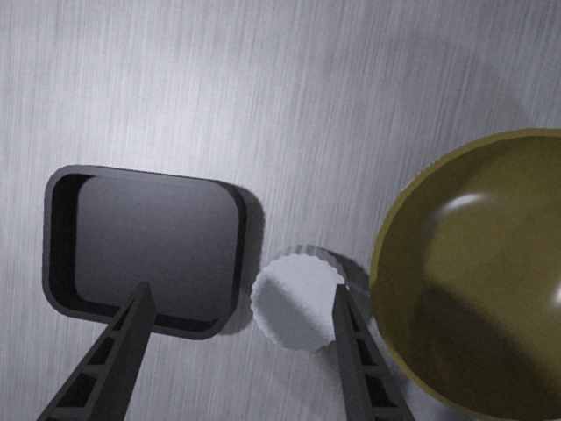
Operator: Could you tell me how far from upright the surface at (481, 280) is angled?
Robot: 90 degrees
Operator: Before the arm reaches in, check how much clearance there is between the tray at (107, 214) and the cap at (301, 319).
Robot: 1.2 cm
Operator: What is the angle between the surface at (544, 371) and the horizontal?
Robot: 59 degrees
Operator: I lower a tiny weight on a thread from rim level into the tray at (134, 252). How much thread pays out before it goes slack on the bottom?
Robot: 1.4 cm
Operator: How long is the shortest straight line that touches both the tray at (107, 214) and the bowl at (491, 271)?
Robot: 7.0 cm
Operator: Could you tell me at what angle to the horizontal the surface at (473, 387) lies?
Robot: 71 degrees
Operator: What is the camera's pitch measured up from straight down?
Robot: 10 degrees
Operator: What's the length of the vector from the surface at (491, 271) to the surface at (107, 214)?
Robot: 22.0 cm
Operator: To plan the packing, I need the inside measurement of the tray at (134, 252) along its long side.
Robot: 10.6 cm
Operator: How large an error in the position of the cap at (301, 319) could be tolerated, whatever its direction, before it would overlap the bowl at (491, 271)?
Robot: 1.3 cm
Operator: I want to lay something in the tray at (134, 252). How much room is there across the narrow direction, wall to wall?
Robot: 8.1 cm
